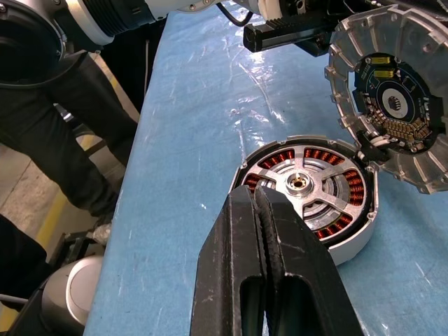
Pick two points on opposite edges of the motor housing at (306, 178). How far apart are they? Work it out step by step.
Real size ≈ 9.1 cm
Edges: (262, 147), (373, 226)
Size in pixels = √((373 - 262)² + (226 - 147)²) = 136 px
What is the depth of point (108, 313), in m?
0.199
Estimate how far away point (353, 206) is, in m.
0.159
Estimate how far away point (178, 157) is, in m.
0.285
